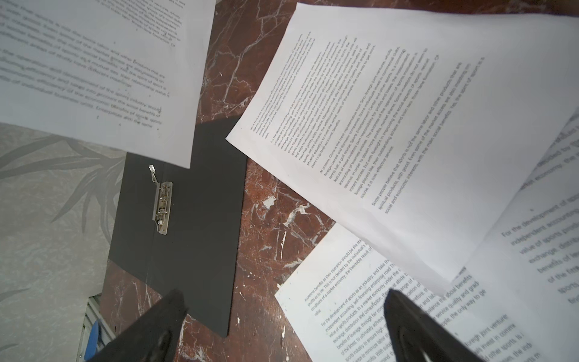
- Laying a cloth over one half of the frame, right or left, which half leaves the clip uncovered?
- right
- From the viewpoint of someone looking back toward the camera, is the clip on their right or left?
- right
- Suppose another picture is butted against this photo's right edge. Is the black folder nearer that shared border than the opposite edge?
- no
